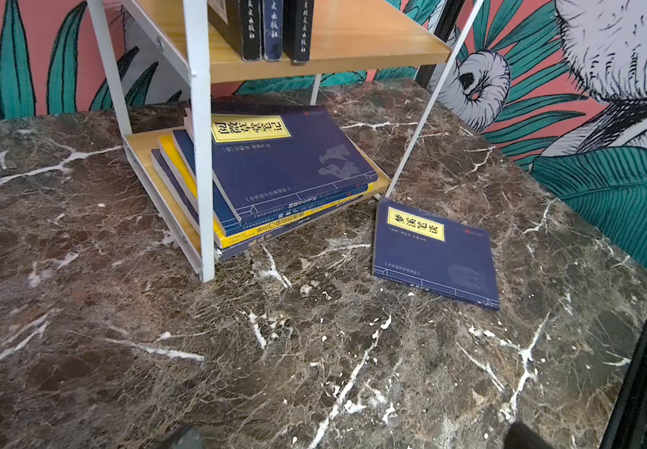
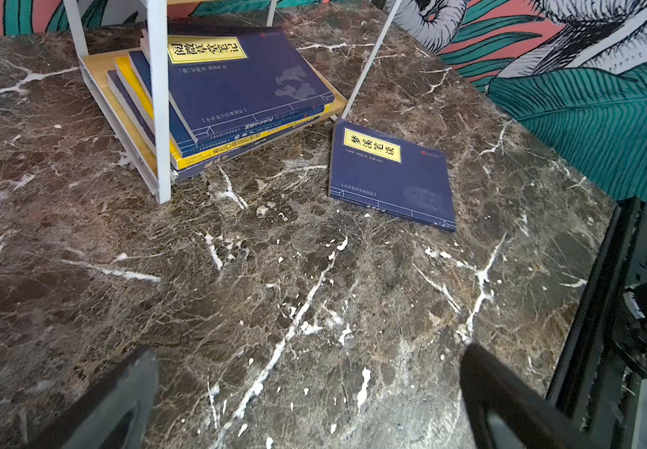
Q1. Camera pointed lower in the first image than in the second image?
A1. No

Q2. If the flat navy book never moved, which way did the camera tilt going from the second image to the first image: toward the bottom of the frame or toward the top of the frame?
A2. Toward the top of the frame

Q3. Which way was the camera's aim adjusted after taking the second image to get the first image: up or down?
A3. Up

